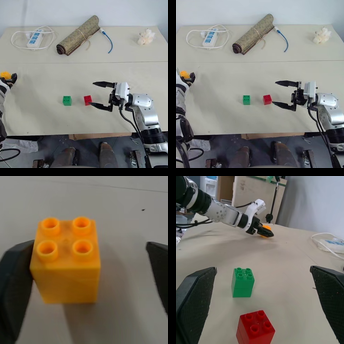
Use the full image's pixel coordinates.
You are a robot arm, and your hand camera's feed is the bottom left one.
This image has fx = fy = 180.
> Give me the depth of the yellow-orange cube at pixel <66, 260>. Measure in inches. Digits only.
3.1
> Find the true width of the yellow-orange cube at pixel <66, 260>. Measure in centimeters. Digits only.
3.1
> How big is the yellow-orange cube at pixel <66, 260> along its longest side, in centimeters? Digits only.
4.6
